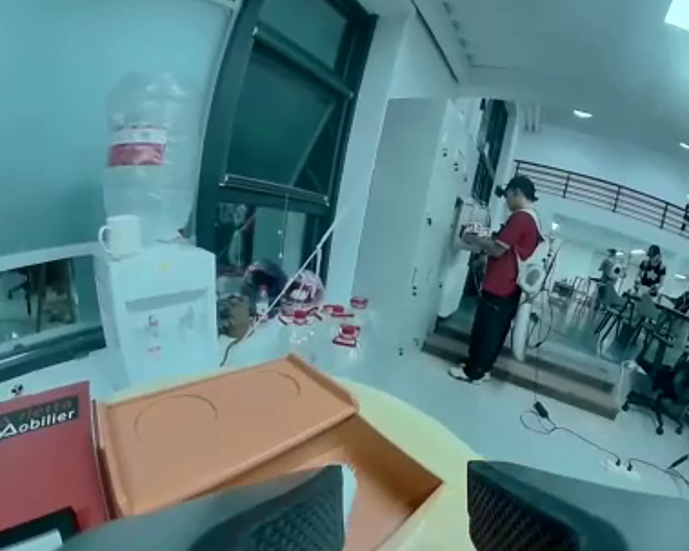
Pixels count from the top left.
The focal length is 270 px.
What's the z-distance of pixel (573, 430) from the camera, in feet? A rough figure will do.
approx. 4 ft
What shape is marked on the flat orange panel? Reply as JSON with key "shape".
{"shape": "circle"}
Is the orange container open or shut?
Open
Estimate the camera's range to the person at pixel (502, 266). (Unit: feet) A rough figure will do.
approx. 5 ft
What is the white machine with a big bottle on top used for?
Dispensing drinking water
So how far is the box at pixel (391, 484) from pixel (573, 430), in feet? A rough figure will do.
approx. 6 ft
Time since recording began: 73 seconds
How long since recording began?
73 seconds
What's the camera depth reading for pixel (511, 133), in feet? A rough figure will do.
approx. 20 ft
